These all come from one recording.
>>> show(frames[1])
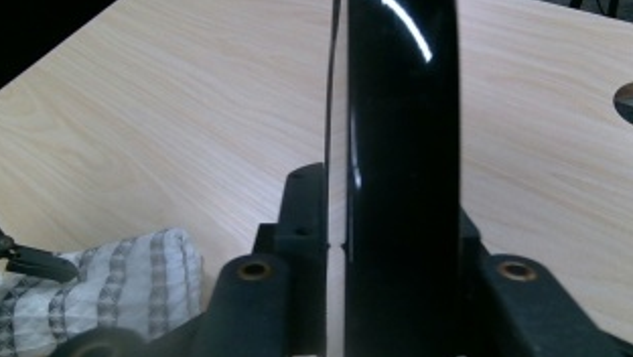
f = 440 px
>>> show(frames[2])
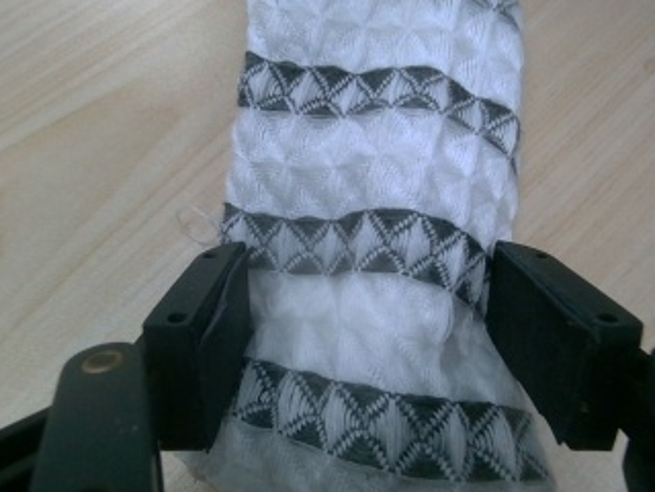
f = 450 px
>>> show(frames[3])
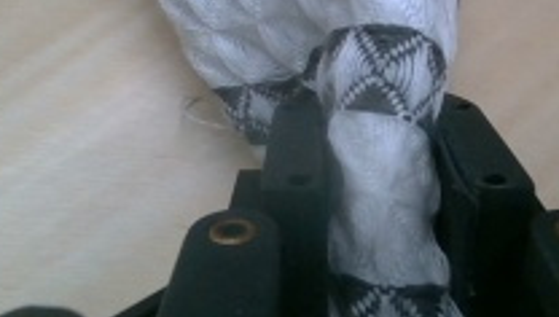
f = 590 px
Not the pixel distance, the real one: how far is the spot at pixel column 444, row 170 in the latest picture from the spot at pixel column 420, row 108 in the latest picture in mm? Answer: Somewhere around 9 mm.
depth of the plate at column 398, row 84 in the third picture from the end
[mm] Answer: Around 65 mm.
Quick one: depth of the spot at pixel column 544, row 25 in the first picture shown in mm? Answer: I'd say 381 mm.
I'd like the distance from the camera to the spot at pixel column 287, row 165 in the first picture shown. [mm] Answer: That's 348 mm.
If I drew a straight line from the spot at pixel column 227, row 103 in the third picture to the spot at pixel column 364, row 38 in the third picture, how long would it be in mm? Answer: About 30 mm, straight-line.
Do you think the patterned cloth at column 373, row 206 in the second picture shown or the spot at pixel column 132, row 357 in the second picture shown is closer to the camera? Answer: the spot at pixel column 132, row 357 in the second picture shown
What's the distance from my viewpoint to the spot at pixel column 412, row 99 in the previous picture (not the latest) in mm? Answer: I'd say 97 mm.
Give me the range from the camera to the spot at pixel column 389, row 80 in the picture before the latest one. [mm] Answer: 100 mm or so.
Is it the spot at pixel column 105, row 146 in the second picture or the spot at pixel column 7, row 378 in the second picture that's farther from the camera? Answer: The spot at pixel column 105, row 146 in the second picture is the more distant one.
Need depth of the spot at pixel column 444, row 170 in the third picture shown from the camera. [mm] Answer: The camera is 78 mm from the spot at pixel column 444, row 170 in the third picture shown.
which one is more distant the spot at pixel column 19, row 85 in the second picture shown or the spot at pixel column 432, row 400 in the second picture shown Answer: I think the spot at pixel column 19, row 85 in the second picture shown.
